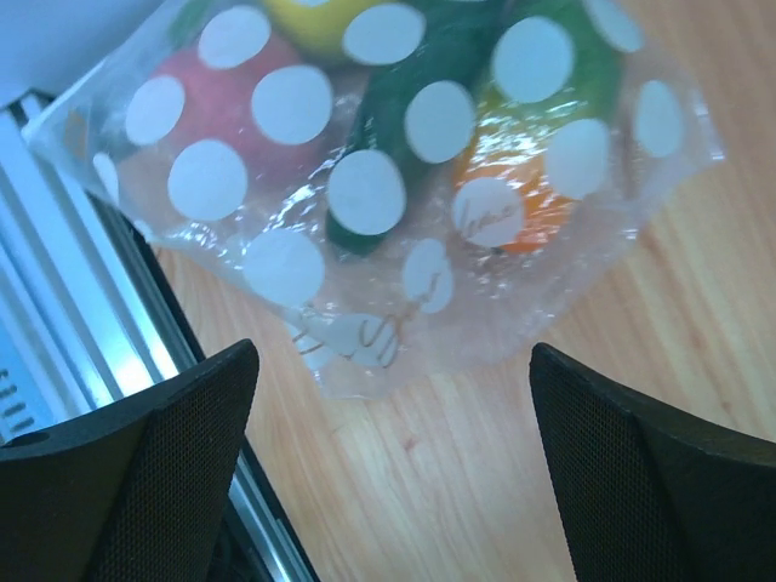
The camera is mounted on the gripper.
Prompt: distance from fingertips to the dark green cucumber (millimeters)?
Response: ~85 mm

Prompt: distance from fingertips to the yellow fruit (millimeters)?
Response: ~132 mm

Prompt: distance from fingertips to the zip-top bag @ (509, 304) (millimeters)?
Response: ~122 mm

